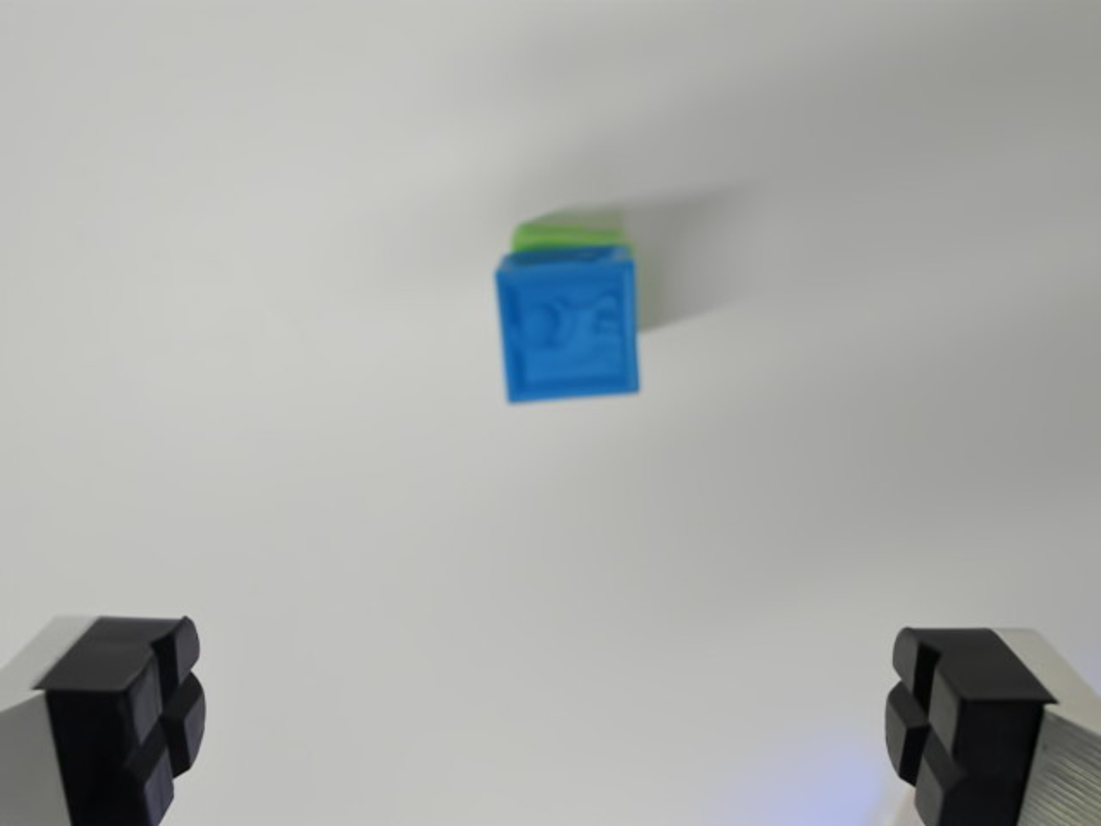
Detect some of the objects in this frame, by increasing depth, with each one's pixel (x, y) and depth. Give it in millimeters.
blue toy block: [568, 317], 340 mm
green toy block: [535, 234], 406 mm

